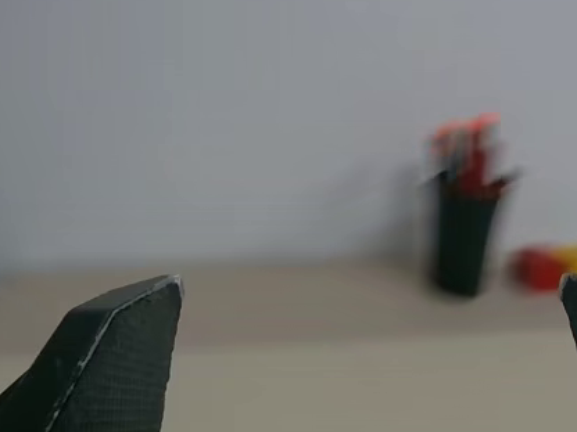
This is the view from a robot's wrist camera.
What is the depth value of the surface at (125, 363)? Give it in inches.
~3.0 inches
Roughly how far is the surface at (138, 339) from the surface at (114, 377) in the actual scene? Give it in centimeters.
~1.0 centimeters
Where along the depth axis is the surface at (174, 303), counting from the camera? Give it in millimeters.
~101 millimeters
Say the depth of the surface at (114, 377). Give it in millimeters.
~73 millimeters
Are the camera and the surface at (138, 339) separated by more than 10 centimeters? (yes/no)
No
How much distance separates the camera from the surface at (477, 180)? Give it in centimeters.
~52.3 centimeters
